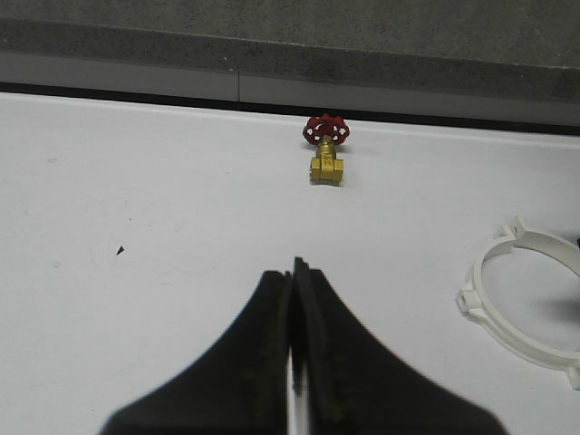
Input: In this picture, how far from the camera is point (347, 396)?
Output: 6.4 centimeters
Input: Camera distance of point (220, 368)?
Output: 7.3 centimeters
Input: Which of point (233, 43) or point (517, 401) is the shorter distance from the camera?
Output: point (517, 401)
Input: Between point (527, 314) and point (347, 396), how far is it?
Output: 38.0 centimeters
